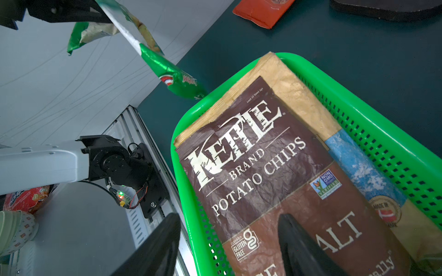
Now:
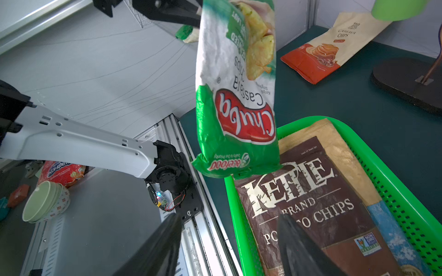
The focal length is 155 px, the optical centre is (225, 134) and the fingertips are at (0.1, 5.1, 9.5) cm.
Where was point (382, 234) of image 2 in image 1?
[343, 168]
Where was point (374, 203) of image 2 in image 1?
[333, 134]
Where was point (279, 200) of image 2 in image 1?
[225, 162]
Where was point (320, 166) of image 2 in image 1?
[265, 109]
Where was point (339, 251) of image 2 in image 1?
[295, 201]
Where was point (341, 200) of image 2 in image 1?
[291, 141]
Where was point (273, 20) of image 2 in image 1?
out of view
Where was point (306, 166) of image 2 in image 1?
[250, 114]
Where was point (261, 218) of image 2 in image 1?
[208, 188]
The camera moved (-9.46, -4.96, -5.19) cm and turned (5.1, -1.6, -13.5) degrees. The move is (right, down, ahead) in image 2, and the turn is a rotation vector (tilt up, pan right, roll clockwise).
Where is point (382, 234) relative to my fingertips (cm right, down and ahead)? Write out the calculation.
Same point in image 1: (343, 168)
Lens distortion: small
Without the rotation = (343, 168) rotated by (-5.1, 1.6, 13.5) degrees = (340, 213)
Disparity in x = 340 − 382 = -42 px
Pixels from centre = 340 − 225 = 115 px
Depth = (focal length × move right − pixels from centre × move ahead) / disparity = (155 × (-9.46) − 115 × (-5.19)) / (-42) = (-1466.3 − (-596.85)) / (-42) = -869.45 / (-42) = 20.7 cm
Right of the camera ≈ 20.9 cm
Down from the camera ≈ 12.5 cm
From the fingertips = (right, down, depth) − fingertips = (20.9, 12.5, 20.7) − (0.1, 5.1, 9.5) = (20.8, 7.4, 11.2) cm
Between the fingers? no
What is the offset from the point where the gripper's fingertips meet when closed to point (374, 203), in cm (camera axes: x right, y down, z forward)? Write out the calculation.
Same point in image 1: (333, 134)
Lens distortion: small
Without the rotation = (333, 134) rotated by (-5.1, 1.6, 13.5) degrees = (336, 174)
Disparity in x = 336 − 374 = -38 px
Pixels from centre = 336 − 225 = 111 px
Depth = (focal length × move right − pixels from centre × move ahead) / disparity = (155 × (-9.46) − 111 × (-5.19)) / (-38) = (-1466.3 − (-576.09)) / (-38) = -890.21 / (-38) = 23.4 cm
Right of the camera ≈ 22.5 cm
Down from the camera ≈ 9.8 cm
From the fingertips = (right, down, depth) − fingertips = (22.5, 9.8, 23.4) − (0.1, 5.1, 9.5) = (22.4, 4.7, 13.9) cm
Between the fingers? no
